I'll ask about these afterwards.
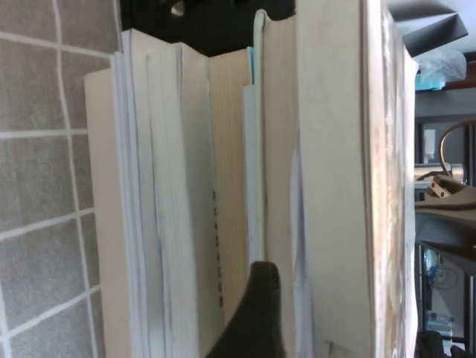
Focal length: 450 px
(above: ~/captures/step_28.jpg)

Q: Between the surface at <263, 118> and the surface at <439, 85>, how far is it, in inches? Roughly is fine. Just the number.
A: 81
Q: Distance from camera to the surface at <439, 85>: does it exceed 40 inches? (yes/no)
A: Yes
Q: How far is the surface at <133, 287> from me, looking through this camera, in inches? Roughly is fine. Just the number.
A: 8
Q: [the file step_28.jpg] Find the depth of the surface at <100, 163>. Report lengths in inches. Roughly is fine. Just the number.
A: 9
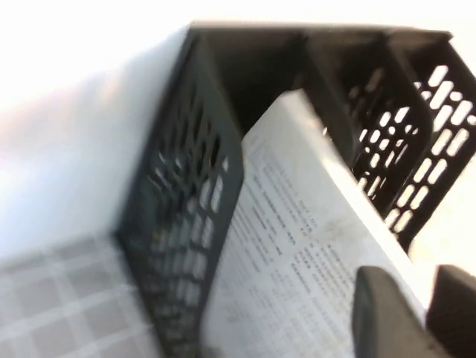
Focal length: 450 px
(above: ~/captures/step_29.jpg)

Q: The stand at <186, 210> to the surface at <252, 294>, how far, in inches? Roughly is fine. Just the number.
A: 4
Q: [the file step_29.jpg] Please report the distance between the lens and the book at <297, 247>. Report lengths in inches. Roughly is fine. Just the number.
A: 13
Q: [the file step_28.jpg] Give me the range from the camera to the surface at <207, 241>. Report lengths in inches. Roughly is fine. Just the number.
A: 8
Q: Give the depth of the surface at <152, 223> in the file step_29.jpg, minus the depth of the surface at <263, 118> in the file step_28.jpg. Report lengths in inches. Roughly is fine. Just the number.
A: 9
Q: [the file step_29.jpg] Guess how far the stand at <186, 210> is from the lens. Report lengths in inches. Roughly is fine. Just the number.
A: 14
